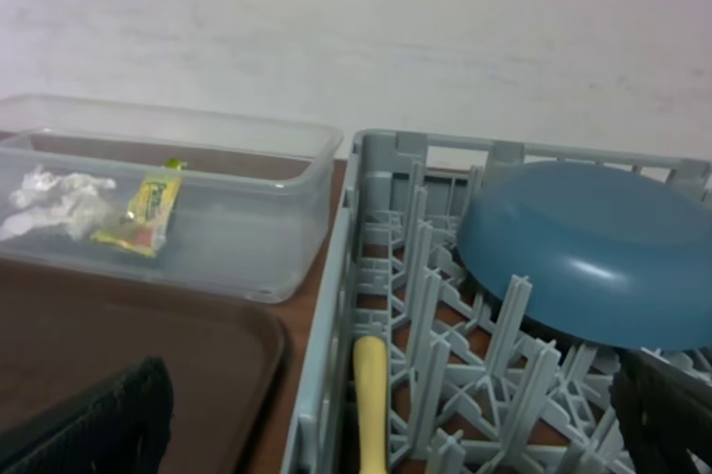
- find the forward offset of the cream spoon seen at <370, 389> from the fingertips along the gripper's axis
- To be level with the cream spoon seen at <370, 389>, the gripper must still advance 13.2cm.
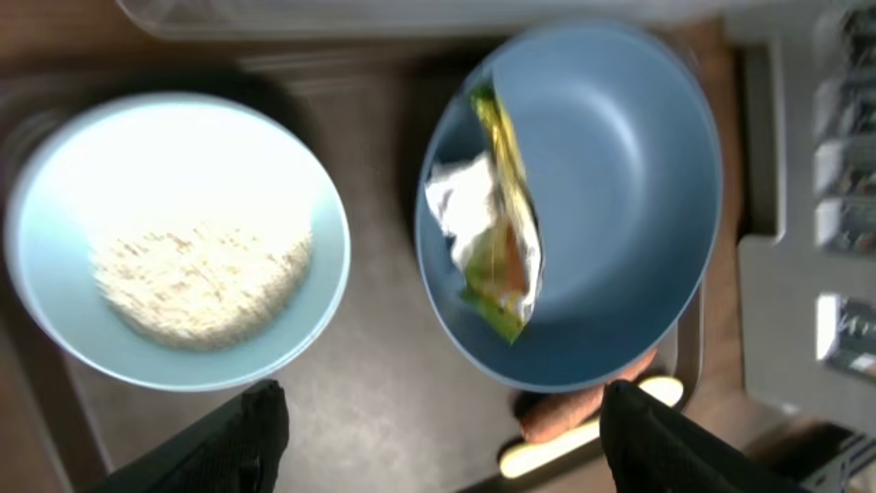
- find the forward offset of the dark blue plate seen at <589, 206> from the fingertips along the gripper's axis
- To be level with the dark blue plate seen at <589, 206>, the gripper must still advance 21.0cm.
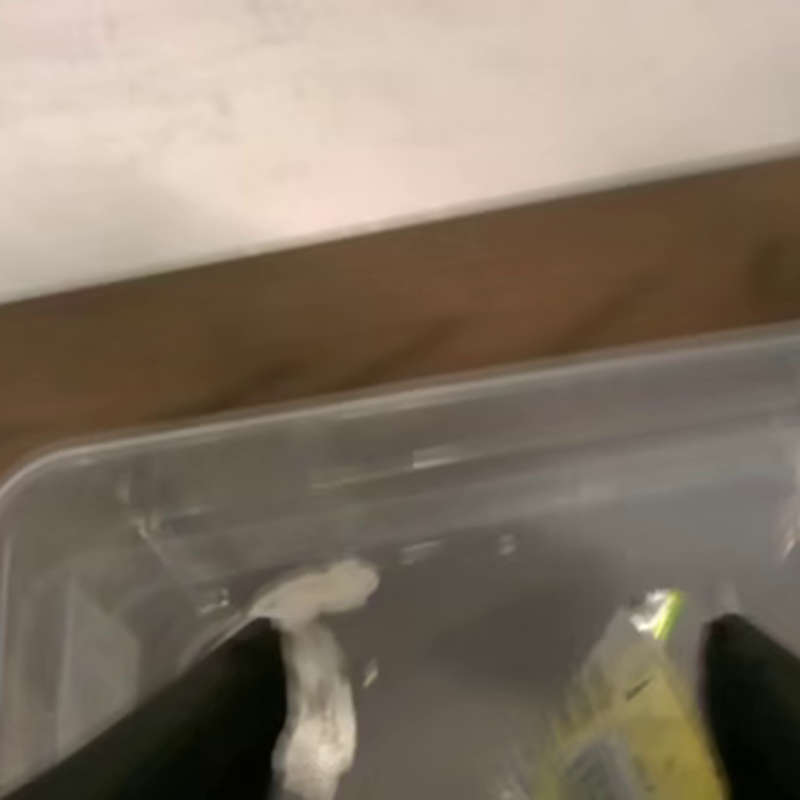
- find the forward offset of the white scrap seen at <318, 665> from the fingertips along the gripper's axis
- To be level with the white scrap seen at <318, 665>, the gripper must still advance 10.9cm.
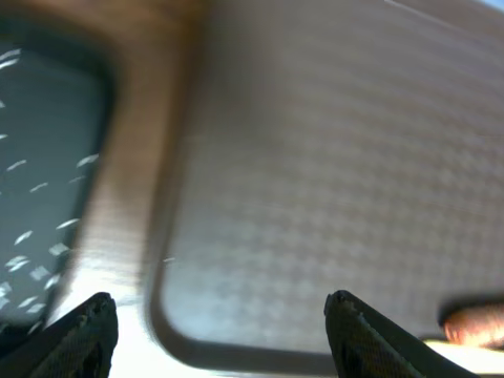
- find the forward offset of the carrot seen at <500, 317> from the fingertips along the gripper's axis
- To be level with the carrot seen at <500, 317>, the gripper must still advance 12.7cm.
